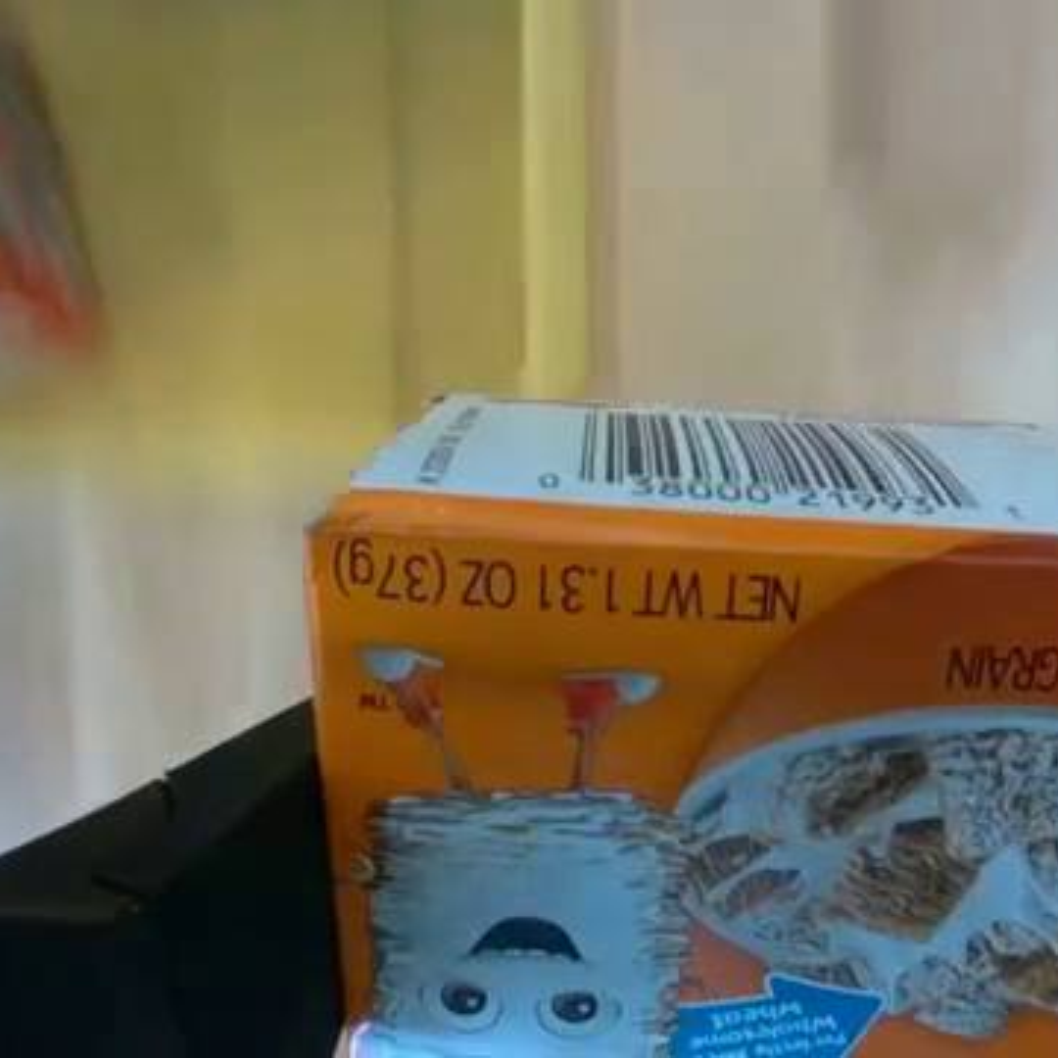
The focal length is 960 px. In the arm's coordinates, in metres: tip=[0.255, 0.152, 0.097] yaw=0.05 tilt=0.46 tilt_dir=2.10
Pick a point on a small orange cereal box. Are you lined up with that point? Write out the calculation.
Small orange cereal box: at (780, 733)
Spot straight below the gripper: (728, 703)
Gap right in the picture ≈ 0.009 m
Gap up in the picture ≈ 0.002 m
Picture right, in the arm's axes = (cos(yaw), sin(yaw)) = (cos(0.05), sin(0.05)) = (0.999, 0.050)
Picture up, in the arm's axes = (-sin(yaw), cos(yaw)) = (-0.050, 0.999)
Move = gap right × picture right + gap up × picture up = 0.009 × (0.999, 0.050) + 0.002 × (-0.050, 0.999) = (0.009, 0.002) m
Goal = tip + move = (0.255, 0.152) + (0.009, 0.002) = (0.264, 0.154) m
Distance to move = √(0.009² + 0.002²) = 0.009 m
Lined up (within 0.02 m)? 0.009 < 0.02, so yes
